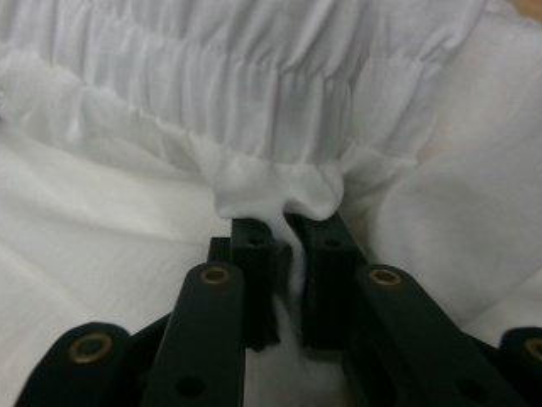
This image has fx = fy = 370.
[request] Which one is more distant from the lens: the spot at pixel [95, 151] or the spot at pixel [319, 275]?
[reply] the spot at pixel [95, 151]
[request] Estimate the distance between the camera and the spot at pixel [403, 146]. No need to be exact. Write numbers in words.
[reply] ten centimetres
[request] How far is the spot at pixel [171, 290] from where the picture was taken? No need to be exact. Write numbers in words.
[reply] ten centimetres
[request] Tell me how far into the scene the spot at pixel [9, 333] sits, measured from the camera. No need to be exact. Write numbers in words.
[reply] nine centimetres
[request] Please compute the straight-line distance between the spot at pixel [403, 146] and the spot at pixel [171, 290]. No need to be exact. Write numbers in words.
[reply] seven centimetres
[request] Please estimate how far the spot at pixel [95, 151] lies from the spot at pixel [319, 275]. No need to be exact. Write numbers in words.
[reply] eight centimetres
